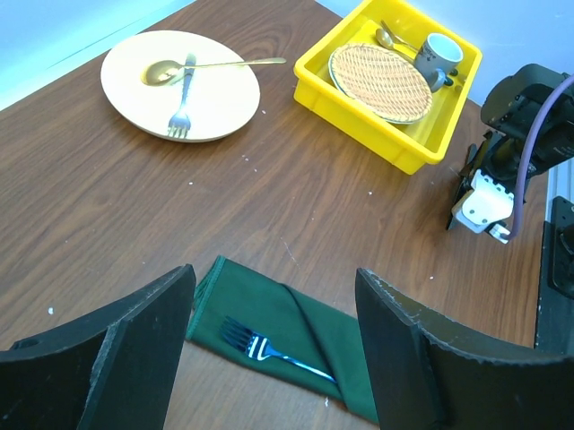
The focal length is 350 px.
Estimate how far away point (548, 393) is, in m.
0.044
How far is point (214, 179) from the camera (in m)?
0.433
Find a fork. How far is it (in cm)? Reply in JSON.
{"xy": [242, 338], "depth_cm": 34.2}
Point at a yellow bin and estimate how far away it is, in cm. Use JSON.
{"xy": [411, 145], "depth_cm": 47.9}
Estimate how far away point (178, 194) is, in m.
0.407
